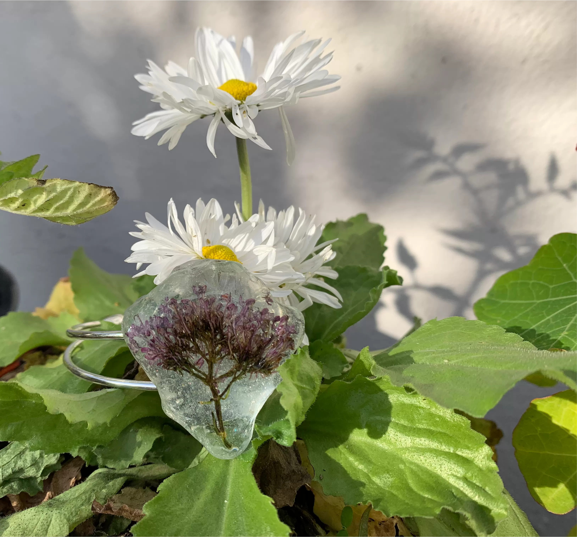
Compute the depth of the point at (209, 272) in camera coordinates.
[A] 67mm [B] 102mm [C] 157mm
Answer: C
Compute the depth of the green flower stem in camera coordinates.
[A] 59mm [B] 109mm [C] 366mm [D] 199mm
Answer: D
Compute the depth of the green leaf near (401, 454) in camera coordinates.
[A] 162mm [B] 308mm
Answer: A
Compute the depth of the dried purple blossom in camera coordinates.
[A] 92mm [B] 148mm [C] 239mm
Answer: B
Compute the depth of the clear glass pendant in camera coordinates.
[A] 277mm [B] 148mm
Answer: B
Compute the depth of the point at (394, 9) in camera coordinates.
[A] 264mm [B] 1006mm [C] 516mm
Answer: A
Is the point at (526, 310) or is the point at (426, 70) the farther one from the camera?
[A] the point at (526, 310) [B] the point at (426, 70)
Answer: B
